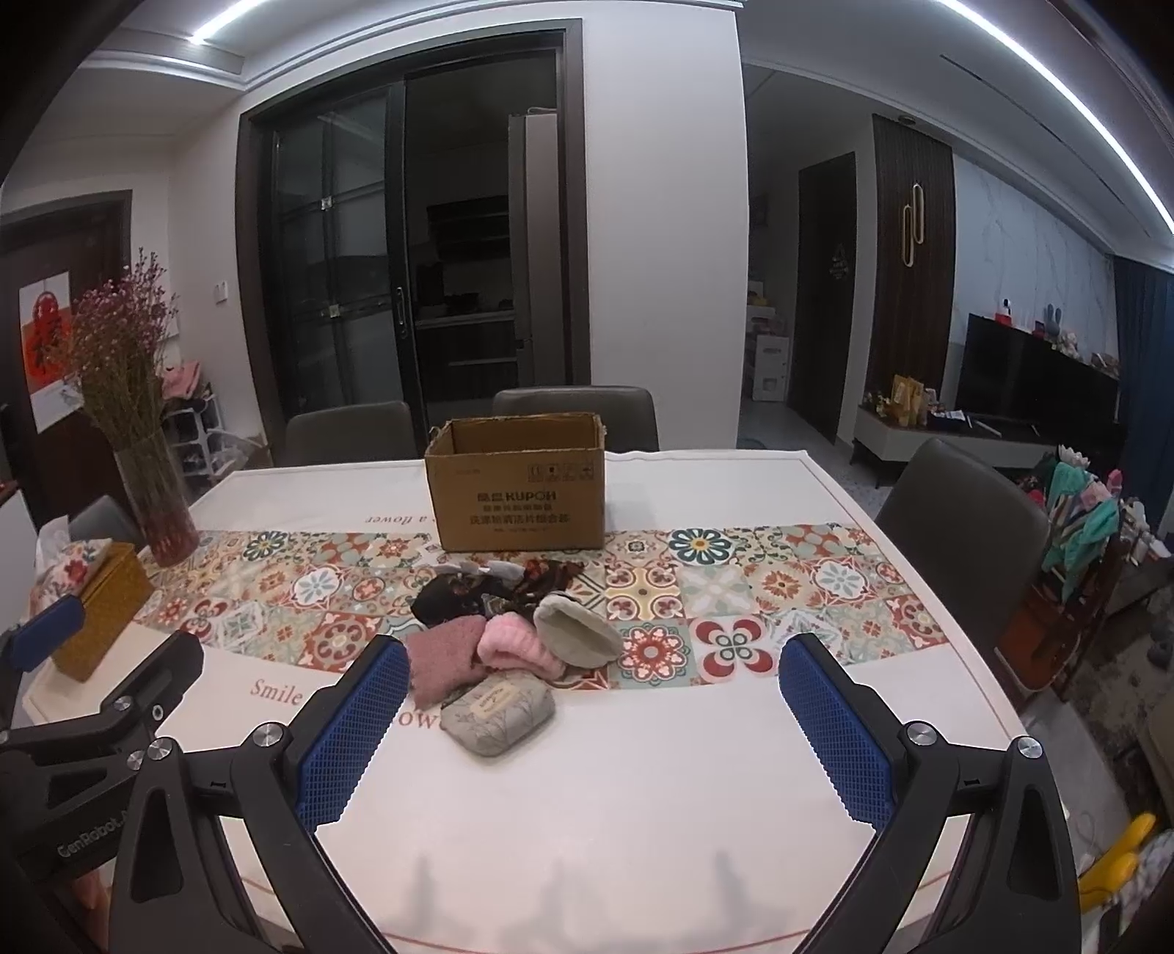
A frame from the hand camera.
Q1. If each had a box made to fit it snugly and you swapped their boxes, which would not fit in its new box, the grey patterned pouch at pixel (x=497, y=714) or the open cardboard box at pixel (x=519, y=481)?
a. the open cardboard box
b. the grey patterned pouch
A1. a

Q2. Which would more easily pass through a narrow gap, the open cardboard box at pixel (x=519, y=481) or the grey patterned pouch at pixel (x=497, y=714)?
a. the open cardboard box
b. the grey patterned pouch
A2. b

